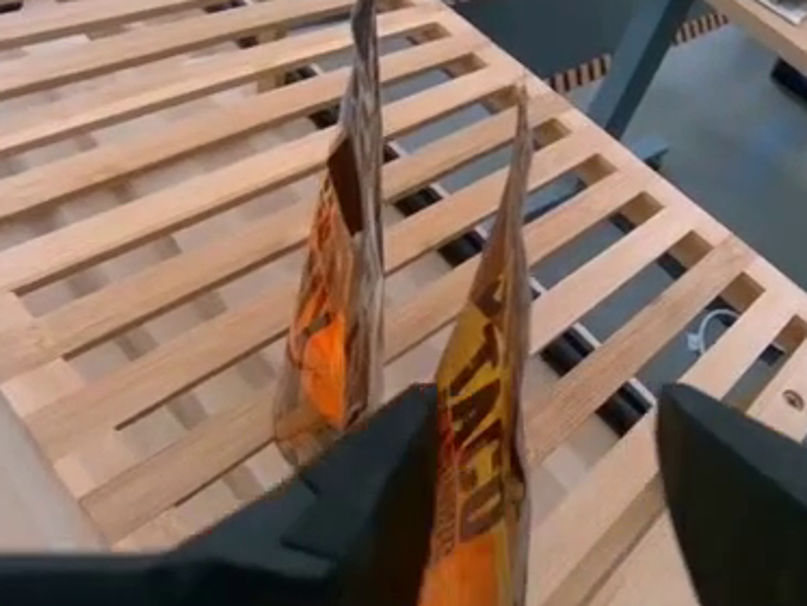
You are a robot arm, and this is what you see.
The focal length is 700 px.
[request] For alignment with the orange-brown packet at pixel (481, 397), is a rightward move of the end effector required?
[reply] Nope.
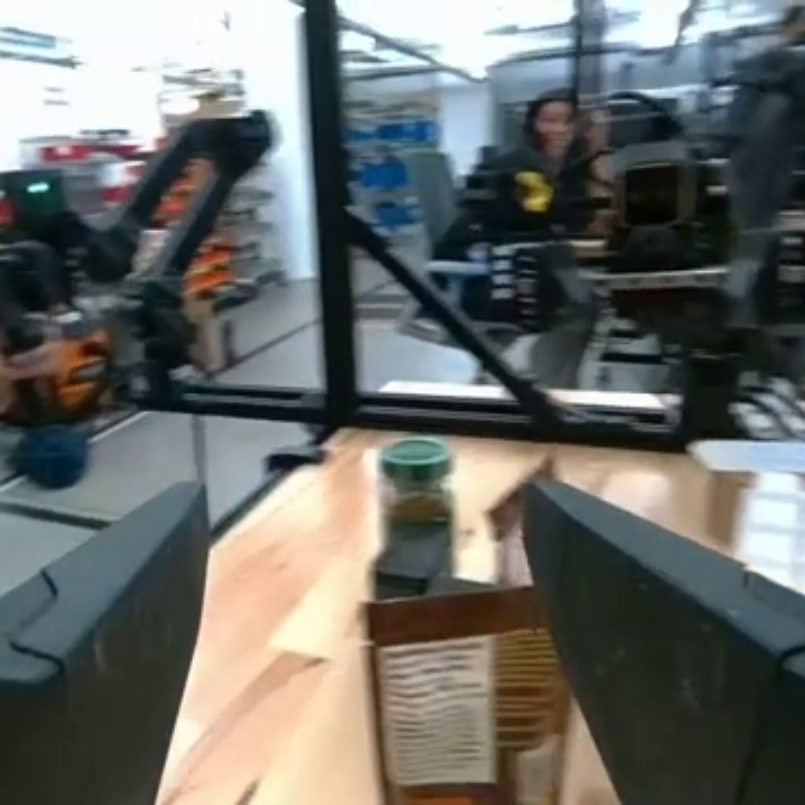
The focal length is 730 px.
[request] For alignment with the jar at pixel (417, 459), is a rightward move of the end effector required?
[reply] Yep.
